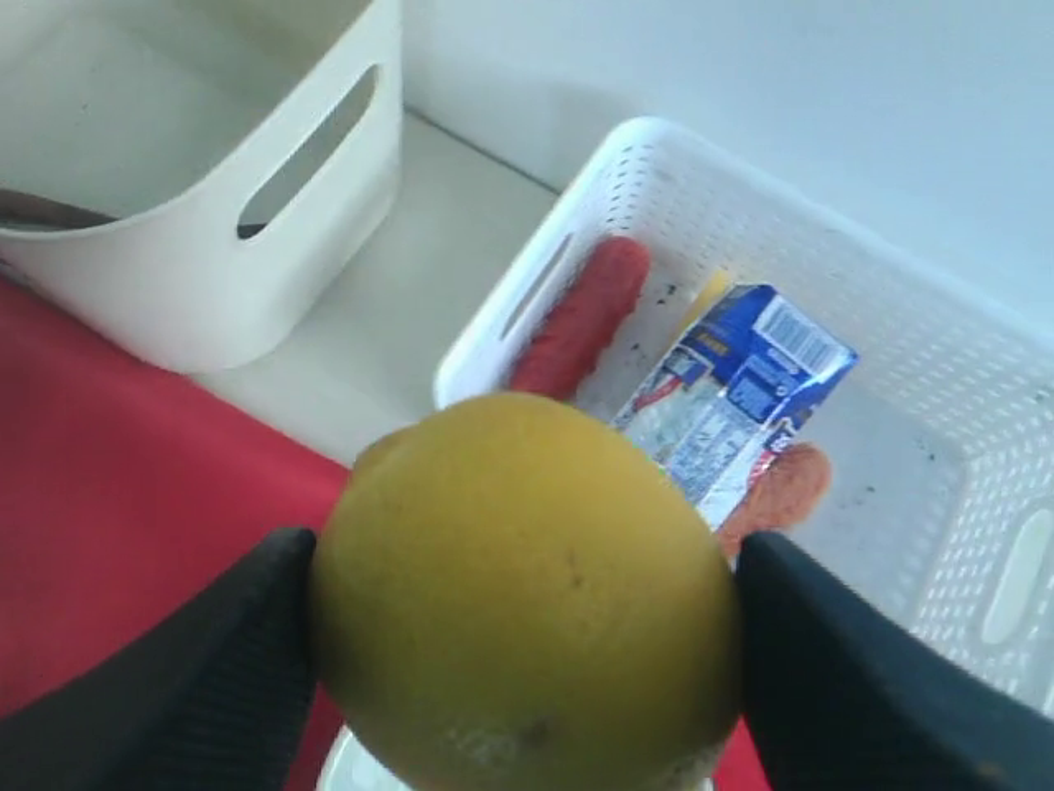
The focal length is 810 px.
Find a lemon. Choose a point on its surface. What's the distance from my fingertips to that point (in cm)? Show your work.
Where the fingertips would meet: at (533, 590), depth ~ 12.0 cm
Lemon: at (527, 561), depth ~ 8.9 cm
Forward = object depth - fingertip depth = 8.9 - 12.0 = -3.1 cm
Right of the fingertips ~ -0.1 cm
Down from the fingertips ~ -1.2 cm
Distance = sqrt(forward**2 + right**2 + down**2) = sqrt((-3.1)**2 + (-0.1)**2 + (-1.2)**2) = 3.3 cm
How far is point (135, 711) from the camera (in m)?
0.07
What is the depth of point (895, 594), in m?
0.34
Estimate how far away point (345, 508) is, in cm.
10.4
